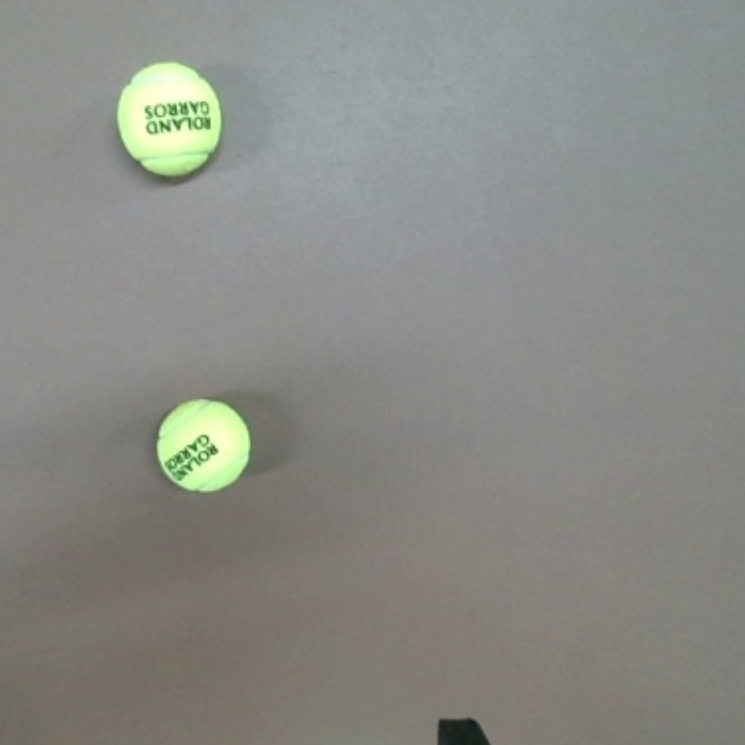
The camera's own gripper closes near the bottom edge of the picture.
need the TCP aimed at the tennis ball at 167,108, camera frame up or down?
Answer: up
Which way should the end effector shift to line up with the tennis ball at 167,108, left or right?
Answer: left
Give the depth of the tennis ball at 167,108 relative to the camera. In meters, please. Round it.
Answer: 0.48
